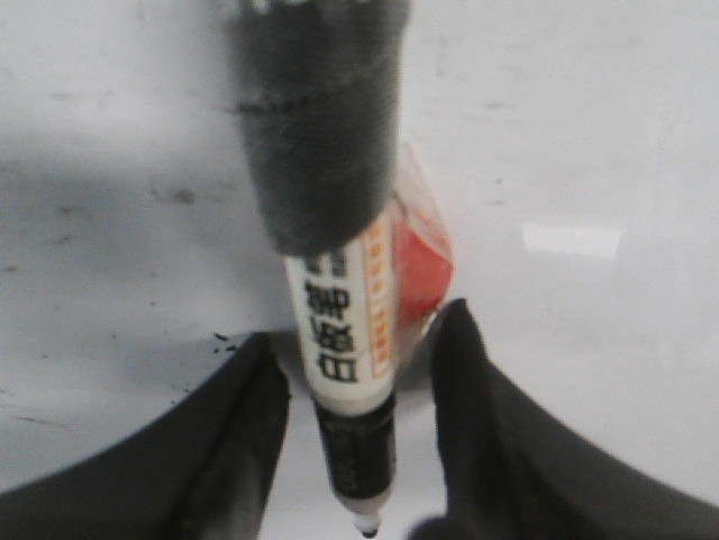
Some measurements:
What distance is the point at 621,303 from the camera at? Reply in plain English. Answer: About 110 millimetres.
What distance is the point at 535,56 from the camera at? Reply in plain English. Answer: About 82 millimetres.
What distance is the point at 202,221 from the camera at? Reply in plain English. Answer: About 102 millimetres.
